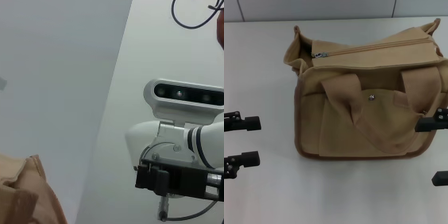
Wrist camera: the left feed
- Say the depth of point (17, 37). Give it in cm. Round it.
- ~88 centimetres
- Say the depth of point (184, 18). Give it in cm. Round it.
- ~196 centimetres
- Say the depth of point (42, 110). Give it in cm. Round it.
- ~89 centimetres
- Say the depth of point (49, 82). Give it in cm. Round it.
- ~89 centimetres
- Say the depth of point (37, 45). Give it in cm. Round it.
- ~88 centimetres
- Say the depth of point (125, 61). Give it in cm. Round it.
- ~194 centimetres
